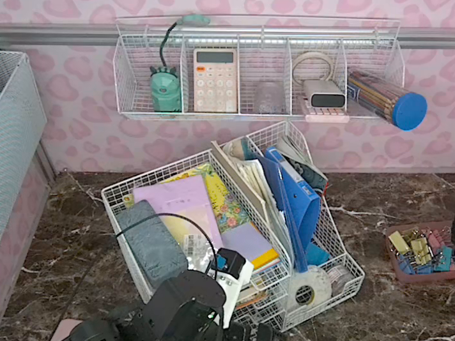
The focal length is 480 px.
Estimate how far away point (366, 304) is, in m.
0.99
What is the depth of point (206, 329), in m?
0.50
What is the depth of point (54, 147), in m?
1.20
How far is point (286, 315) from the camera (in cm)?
89.4
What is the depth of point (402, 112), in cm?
84.6
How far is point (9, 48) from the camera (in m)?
0.98
